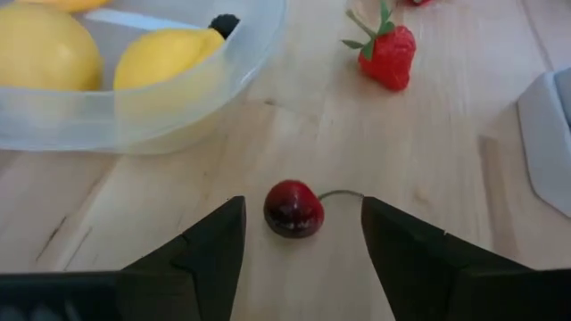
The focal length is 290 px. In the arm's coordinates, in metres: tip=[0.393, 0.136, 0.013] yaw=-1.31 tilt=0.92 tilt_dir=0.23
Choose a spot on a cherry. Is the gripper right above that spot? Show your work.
Cherry: at (293, 208)
Going straight down, the gripper lands at: (310, 217)
Error right in the picture: about -0.007 m
Error up in the picture: about 0.003 m
Picture right, in the arm's axes = (cos(yaw), sin(yaw)) = (cos(-1.31), sin(-1.31)) = (0.258, -0.966)
Picture up, in the arm's axes = (-sin(yaw), cos(yaw)) = (0.966, 0.258)
Move = error right * picture right + error up * picture up = -0.007 * (0.258, -0.966) + 0.003 * (0.966, 0.258) = (0.001, 0.008) m
New position = tip + move = (0.393, 0.136) + (0.001, 0.008) = (0.394, 0.144) m
Length of the move = sqrt(0.001^2 + 0.008^2) = 0.008 m
Lined up (within 0.02 m)? 0.008 < 0.02, so yes
